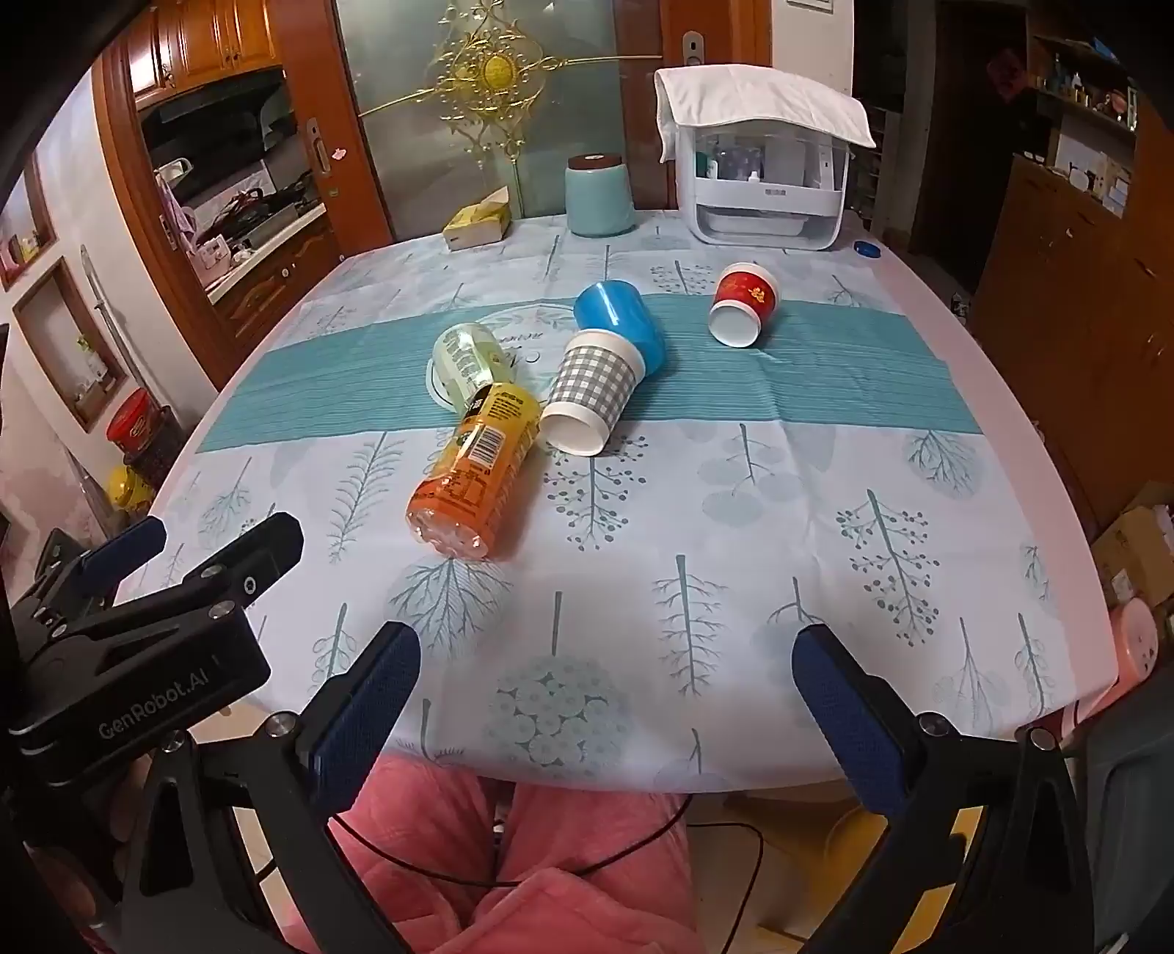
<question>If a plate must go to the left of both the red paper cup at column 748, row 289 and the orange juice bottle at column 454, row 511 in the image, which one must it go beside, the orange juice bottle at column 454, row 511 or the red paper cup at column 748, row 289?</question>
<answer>the orange juice bottle</answer>
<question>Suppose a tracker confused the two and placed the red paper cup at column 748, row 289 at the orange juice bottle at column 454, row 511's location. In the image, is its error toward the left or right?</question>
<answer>left</answer>
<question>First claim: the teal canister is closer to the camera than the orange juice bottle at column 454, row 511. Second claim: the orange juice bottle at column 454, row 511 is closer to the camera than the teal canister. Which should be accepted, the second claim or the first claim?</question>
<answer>the second claim</answer>
